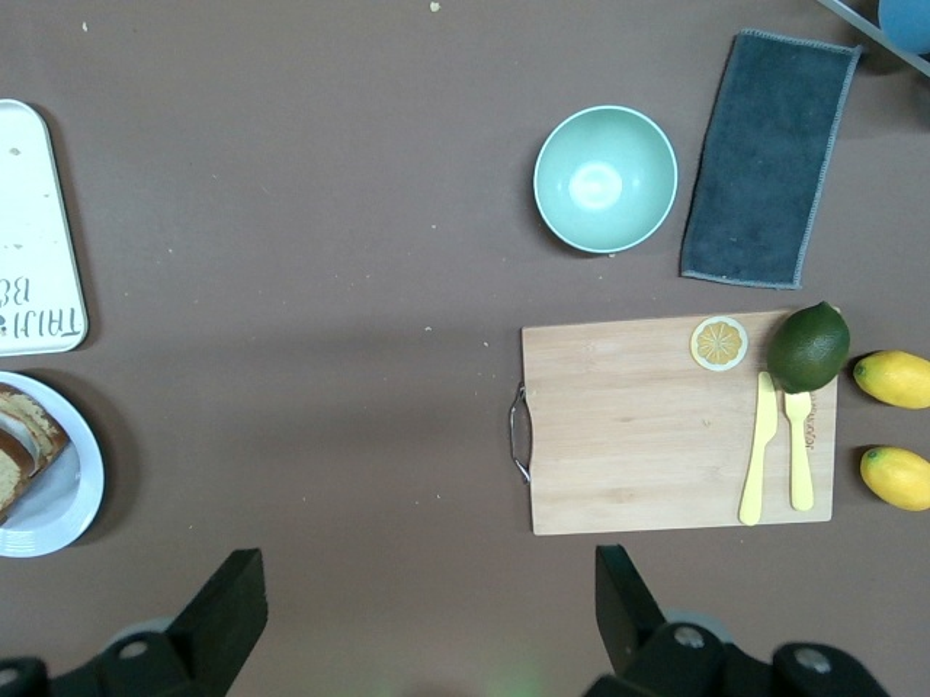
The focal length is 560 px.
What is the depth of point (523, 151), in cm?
57.3
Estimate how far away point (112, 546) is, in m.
0.68
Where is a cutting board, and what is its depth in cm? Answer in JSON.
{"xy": [641, 431], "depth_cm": 61.0}
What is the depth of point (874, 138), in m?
0.56
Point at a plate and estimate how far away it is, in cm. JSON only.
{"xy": [60, 507], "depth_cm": 64.6}
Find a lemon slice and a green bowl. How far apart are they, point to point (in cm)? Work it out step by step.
Lemon slice: pixel (718, 340), depth ≈ 58.6 cm
Green bowl: pixel (605, 177), depth ≈ 56.7 cm
Gap across the image ≈ 20.5 cm
Depth gap = 58.6 - 56.7 = 1.9 cm
Straight-line distance = √(gap across the image² + depth gap²) = √(20.5² + 1.9²) = 20.6 cm
